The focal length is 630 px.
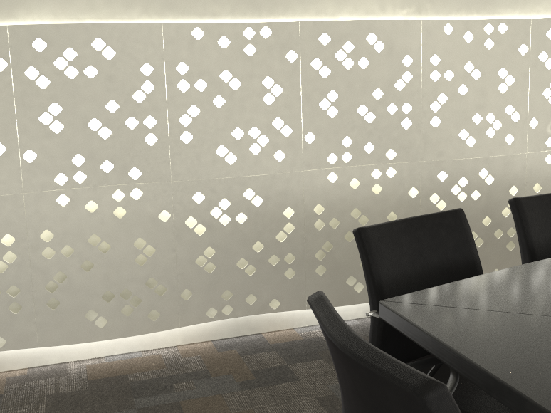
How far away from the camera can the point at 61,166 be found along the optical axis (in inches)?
98.7

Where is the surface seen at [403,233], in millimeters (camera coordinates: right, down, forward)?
(361, 75, 1814)

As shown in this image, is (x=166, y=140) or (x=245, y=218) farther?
(x=245, y=218)

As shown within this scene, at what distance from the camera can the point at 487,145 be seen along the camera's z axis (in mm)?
3106

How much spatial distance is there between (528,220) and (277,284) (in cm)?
120

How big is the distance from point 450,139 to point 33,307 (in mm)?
2021

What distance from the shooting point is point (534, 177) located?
10.7 feet

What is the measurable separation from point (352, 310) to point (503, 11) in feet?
5.34

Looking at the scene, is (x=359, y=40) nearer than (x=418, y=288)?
No

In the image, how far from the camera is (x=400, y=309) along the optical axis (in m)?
1.39

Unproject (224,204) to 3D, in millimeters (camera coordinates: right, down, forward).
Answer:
(-227, -11, 2807)

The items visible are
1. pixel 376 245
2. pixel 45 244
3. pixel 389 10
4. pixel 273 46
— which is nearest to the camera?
pixel 376 245

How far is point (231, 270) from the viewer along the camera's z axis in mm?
2815

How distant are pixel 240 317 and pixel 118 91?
1.16 meters

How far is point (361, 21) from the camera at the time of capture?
278cm

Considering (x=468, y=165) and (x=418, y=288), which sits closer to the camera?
(x=418, y=288)

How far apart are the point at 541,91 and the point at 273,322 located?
1737 millimetres

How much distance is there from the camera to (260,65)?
2.70 meters

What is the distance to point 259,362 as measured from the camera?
266 cm

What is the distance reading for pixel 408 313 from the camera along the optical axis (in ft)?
4.46

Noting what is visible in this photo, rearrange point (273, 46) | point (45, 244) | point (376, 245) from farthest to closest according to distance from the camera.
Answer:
point (273, 46)
point (45, 244)
point (376, 245)

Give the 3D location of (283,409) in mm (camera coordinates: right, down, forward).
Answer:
(28, 726, 2282)

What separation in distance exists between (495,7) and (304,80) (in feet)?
3.50
